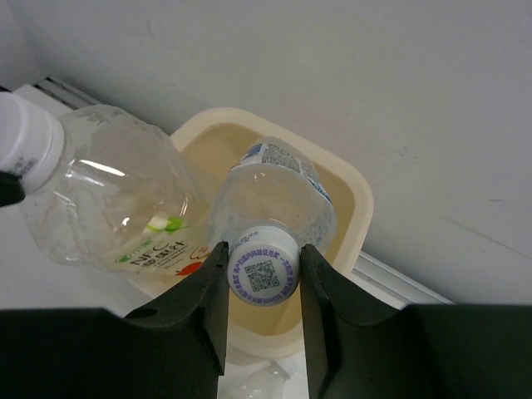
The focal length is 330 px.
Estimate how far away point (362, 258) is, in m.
0.59
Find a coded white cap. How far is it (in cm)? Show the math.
Location: (32, 135)
Opposite edges: (32, 103), (32, 193)
Apparent span = 193 − 103 = 90 px
Real span ≈ 3.6 cm
Distance from the camera = focal length × real span / apparent span = 330 × 3.6 / 90 = 13.2 cm
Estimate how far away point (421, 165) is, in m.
0.44
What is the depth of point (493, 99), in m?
0.34
